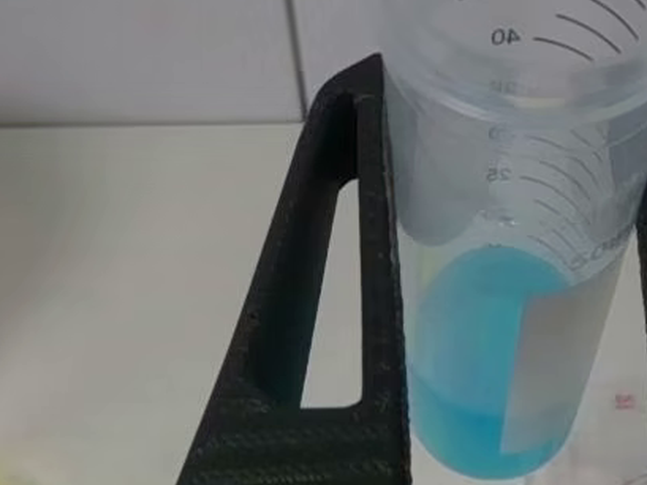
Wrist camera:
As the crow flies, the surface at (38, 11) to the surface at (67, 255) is 11 centimeters.
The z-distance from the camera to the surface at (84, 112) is 50 centimeters.
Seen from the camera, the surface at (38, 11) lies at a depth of 44 centimeters.
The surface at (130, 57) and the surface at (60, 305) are 11 centimeters apart.
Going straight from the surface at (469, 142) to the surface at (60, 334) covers 37 centimeters.
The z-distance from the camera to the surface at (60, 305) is 45 centimeters.
